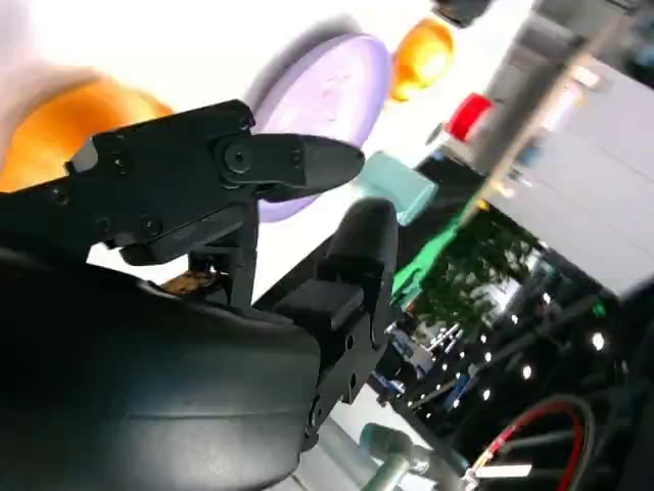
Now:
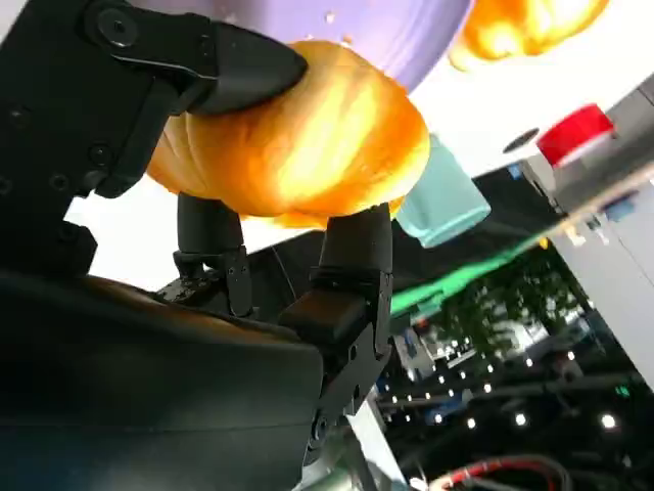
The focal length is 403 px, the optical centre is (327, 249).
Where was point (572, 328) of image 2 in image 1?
[537, 272]
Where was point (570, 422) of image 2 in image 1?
[568, 356]
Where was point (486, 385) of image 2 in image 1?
[486, 353]
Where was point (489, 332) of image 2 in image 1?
[469, 302]
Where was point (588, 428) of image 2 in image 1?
[584, 353]
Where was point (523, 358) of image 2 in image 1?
[508, 317]
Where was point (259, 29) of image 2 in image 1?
[290, 126]
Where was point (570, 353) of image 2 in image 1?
[545, 295]
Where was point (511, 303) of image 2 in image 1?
[477, 268]
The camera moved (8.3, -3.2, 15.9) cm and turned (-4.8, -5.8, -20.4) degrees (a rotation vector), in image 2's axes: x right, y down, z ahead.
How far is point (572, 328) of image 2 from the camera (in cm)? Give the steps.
Same point in image 1: (537, 272)
Lens distortion: small
Without the rotation = (537, 272) rotated by (4.8, 5.8, 20.4) degrees = (572, 322)
Parallax in y = 322 - 328 = -6 px, too small to triangulate
Estimated depth ≈ 382.8 cm
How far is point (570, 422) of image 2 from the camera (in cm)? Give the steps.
Same point in image 1: (568, 356)
Lens distortion: small
Without the rotation = (568, 356) rotated by (4.8, 5.8, 20.4) degrees = (569, 413)
Parallax in y = 413 - 422 = -9 px, too small to triangulate
Estimated depth ≈ 381.3 cm
